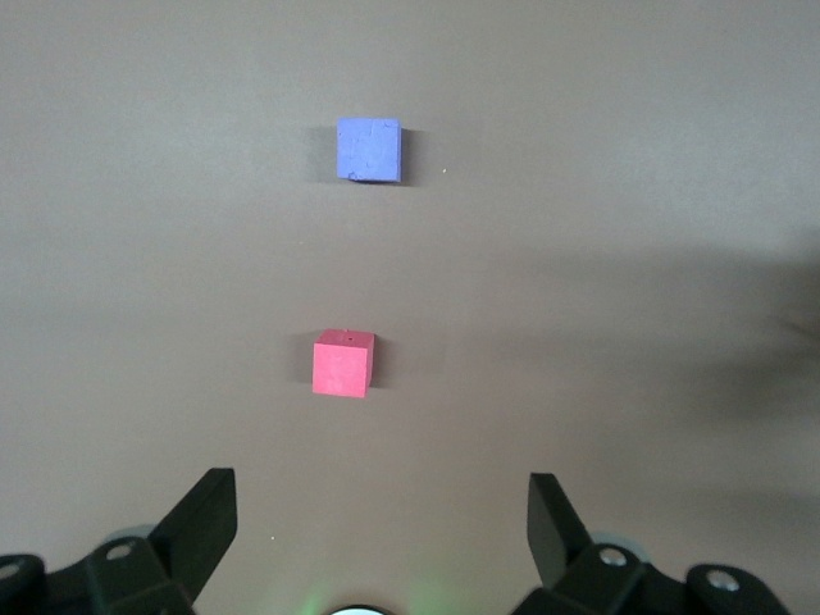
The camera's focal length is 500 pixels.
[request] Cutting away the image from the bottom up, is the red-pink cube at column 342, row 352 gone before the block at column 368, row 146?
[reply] yes
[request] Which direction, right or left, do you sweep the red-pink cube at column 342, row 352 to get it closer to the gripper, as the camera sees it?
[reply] right
